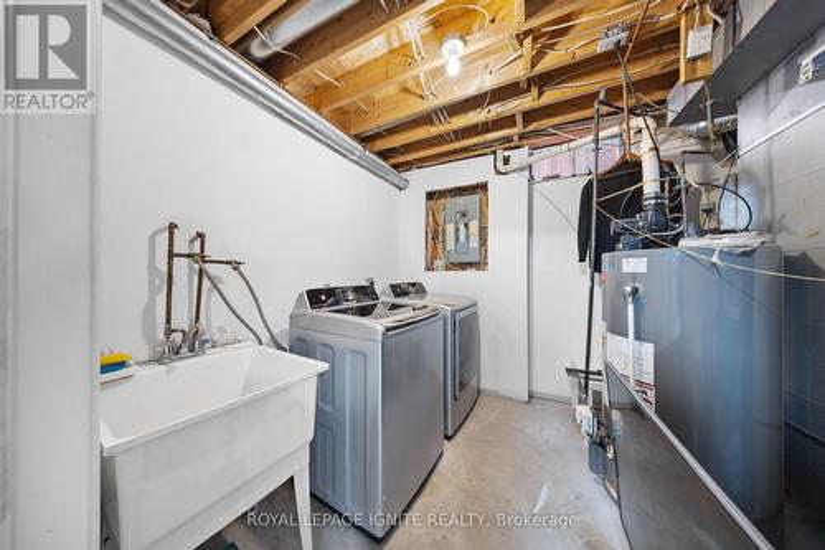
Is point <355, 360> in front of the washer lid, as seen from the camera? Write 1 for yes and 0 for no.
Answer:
1
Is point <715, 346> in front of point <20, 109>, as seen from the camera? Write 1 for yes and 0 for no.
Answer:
0
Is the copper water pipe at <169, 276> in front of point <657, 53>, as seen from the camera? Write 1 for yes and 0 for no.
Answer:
1
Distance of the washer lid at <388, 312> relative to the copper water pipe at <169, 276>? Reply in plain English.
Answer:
The distance from the copper water pipe at <169, 276> to the washer lid at <388, 312> is 0.90 meters.
